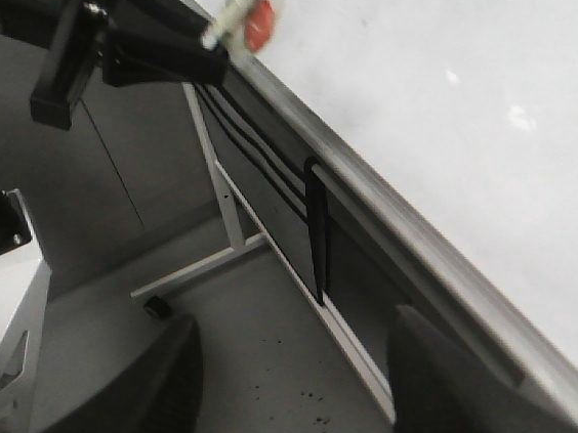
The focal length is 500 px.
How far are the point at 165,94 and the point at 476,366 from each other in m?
1.120

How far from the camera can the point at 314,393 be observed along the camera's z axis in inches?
44.87

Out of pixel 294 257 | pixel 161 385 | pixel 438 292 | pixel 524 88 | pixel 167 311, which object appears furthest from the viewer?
pixel 167 311

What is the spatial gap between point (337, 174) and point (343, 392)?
0.866 m

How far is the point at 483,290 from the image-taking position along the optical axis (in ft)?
0.920

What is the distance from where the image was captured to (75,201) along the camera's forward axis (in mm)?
1247

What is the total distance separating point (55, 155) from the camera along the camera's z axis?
3.710ft

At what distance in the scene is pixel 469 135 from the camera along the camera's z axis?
0.295 metres

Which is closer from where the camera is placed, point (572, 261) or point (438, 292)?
point (572, 261)

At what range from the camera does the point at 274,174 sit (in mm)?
666

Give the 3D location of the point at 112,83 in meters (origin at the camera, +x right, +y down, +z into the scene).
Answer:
(-0.104, -0.078, 0.297)

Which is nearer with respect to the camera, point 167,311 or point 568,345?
point 568,345

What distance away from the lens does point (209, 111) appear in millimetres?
824

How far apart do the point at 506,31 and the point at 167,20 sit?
19.1 centimetres

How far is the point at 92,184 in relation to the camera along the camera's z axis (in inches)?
48.55

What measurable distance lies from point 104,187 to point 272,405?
660mm

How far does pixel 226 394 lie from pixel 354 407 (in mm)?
302

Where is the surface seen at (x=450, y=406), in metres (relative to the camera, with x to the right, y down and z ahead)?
(0.025, 0.029, 0.078)

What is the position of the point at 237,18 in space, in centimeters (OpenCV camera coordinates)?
(-2.9, -11.0, 28.0)

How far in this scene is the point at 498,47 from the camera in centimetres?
28.7

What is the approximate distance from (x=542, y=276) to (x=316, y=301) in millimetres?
544

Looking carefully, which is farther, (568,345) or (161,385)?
(568,345)

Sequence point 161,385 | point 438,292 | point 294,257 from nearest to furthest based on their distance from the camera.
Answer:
point 161,385 < point 438,292 < point 294,257
